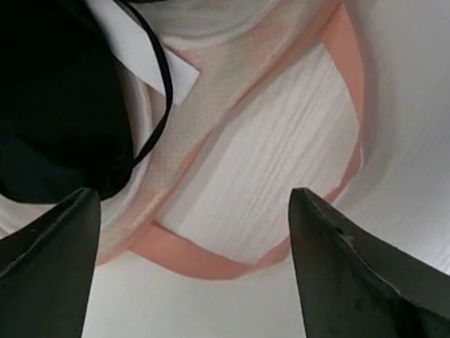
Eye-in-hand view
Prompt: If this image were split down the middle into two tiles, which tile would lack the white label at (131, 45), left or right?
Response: Right

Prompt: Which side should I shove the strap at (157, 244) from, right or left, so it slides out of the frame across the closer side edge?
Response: Right

